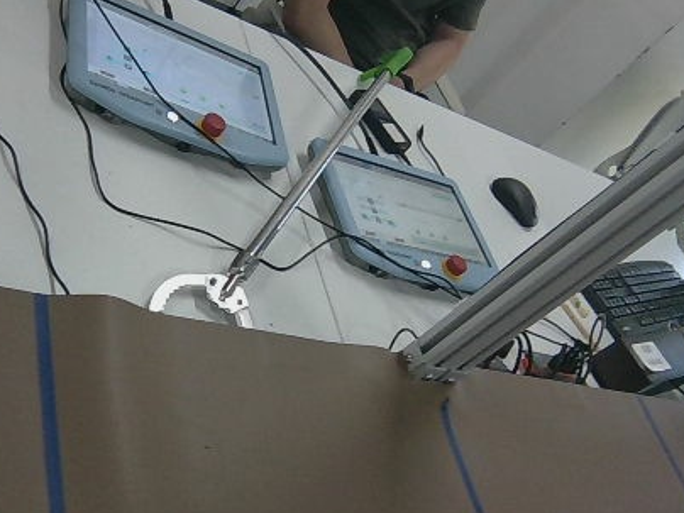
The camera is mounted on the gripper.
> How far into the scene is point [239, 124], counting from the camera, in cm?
Maybe 93.1 cm.
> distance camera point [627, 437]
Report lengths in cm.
I'd say 79.5 cm.
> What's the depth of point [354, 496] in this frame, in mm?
570 mm from the camera.
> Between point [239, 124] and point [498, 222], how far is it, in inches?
Somewhere around 16.5 in.
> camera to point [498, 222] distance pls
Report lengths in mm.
1147 mm.
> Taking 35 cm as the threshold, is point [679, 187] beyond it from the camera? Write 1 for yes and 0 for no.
1
